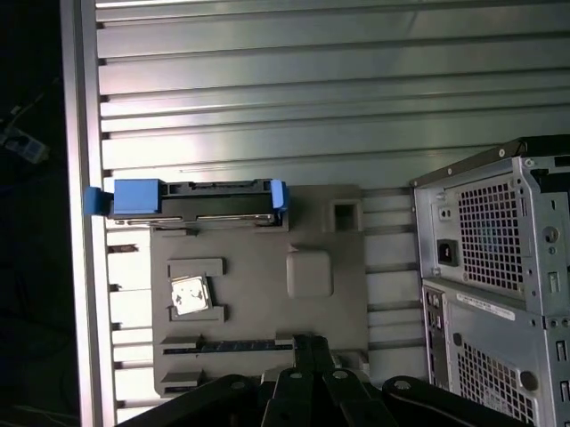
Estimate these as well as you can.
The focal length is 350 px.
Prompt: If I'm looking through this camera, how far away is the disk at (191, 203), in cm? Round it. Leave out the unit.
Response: 21

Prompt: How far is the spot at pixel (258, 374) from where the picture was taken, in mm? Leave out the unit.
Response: 352

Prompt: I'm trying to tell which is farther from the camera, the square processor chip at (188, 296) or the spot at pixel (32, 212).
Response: spot at pixel (32, 212)

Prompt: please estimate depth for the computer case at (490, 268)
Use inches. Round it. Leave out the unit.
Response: 10

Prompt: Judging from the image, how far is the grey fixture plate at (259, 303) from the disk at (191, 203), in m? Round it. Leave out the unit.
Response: 0.18

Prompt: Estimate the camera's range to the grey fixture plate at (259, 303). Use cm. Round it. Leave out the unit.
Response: 36

